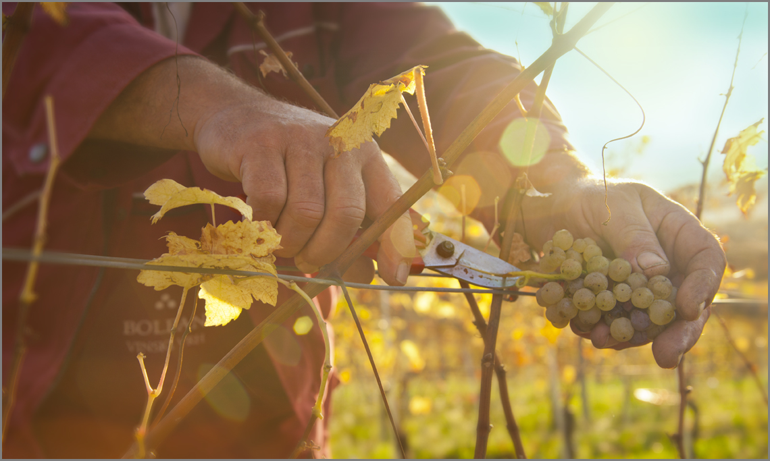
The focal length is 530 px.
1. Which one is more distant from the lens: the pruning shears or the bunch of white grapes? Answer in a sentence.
As for the pruning shears and the bunch of white grapes, the farther away is the pruning shears.
